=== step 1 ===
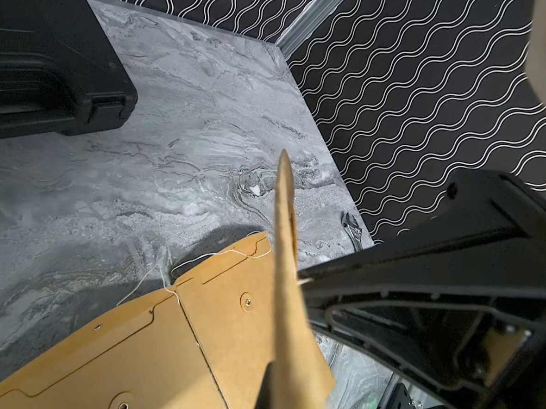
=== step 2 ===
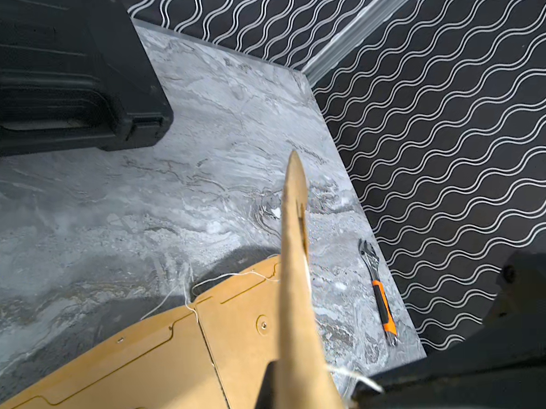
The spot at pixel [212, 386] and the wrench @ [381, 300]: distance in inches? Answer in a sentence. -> The spot at pixel [212, 386] and the wrench @ [381, 300] sit about 15.7 in from each other.
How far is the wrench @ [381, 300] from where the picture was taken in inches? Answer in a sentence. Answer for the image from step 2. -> The wrench @ [381, 300] has a depth from the camera of 24.3 in.
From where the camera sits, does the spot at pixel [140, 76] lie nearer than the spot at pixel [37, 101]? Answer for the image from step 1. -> No.
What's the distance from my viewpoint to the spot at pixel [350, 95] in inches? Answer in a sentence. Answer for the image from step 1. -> The camera depth at the spot at pixel [350, 95] is 28.9 in.
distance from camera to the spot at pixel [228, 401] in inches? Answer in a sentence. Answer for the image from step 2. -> The z-distance from the camera to the spot at pixel [228, 401] is 13.7 in.
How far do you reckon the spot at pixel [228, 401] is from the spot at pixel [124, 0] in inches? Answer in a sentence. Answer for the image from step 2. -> From the spot at pixel [228, 401] to the spot at pixel [124, 0] it is 20.8 in.
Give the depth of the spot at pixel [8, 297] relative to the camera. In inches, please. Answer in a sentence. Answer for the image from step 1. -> Seen from the camera, the spot at pixel [8, 297] lies at a depth of 10.6 in.
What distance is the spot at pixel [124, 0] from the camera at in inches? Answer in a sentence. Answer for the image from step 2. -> In camera coordinates, the spot at pixel [124, 0] has a depth of 18.6 in.
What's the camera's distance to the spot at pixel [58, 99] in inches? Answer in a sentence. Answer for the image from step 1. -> The camera sees the spot at pixel [58, 99] at a depth of 12.3 in.
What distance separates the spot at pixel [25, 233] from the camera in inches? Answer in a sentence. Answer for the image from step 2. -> Measured from the camera, the spot at pixel [25, 233] is 11.3 in away.
